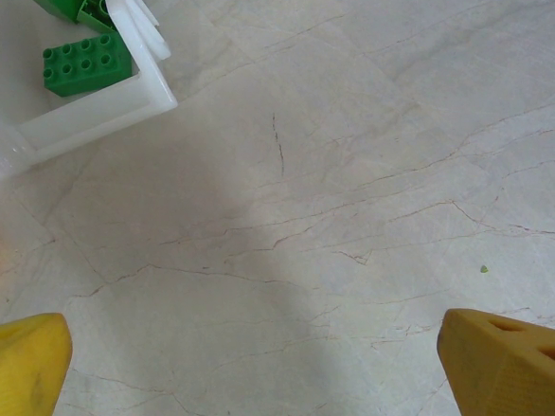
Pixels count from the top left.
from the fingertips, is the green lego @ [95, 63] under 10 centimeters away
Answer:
nope
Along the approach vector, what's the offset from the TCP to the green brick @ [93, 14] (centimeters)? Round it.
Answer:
Moving straight along its axis, the tool tip reaches the level of the green brick @ [93, 14] after 24 centimeters.
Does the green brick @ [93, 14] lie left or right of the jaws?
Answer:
To center on the green brick @ [93, 14], the arm must translate left.
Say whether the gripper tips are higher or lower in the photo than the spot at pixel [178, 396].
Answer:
The gripper tips are higher in the photo.
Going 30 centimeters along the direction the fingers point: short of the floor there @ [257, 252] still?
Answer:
nope
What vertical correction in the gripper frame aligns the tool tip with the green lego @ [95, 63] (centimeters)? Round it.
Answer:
The up/down move of the end effector in its own frame that lines it up with the green lego @ [95, 63] is 4 centimeters up.
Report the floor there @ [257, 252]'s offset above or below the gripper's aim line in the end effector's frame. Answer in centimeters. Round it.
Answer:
In the gripper's frame, the vertical correction needed to align with the floor there @ [257, 252] is 7 centimeters down.
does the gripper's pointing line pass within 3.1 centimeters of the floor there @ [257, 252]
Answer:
nope
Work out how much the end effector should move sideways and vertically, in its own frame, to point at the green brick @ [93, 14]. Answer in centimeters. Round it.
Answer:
The alignment correction needed for the green brick @ [93, 14] in the gripper's own frame is 12 centimeters left and 7 centimeters up.
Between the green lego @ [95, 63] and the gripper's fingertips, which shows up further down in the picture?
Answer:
In the picture, the gripper's fingertips appear further down.
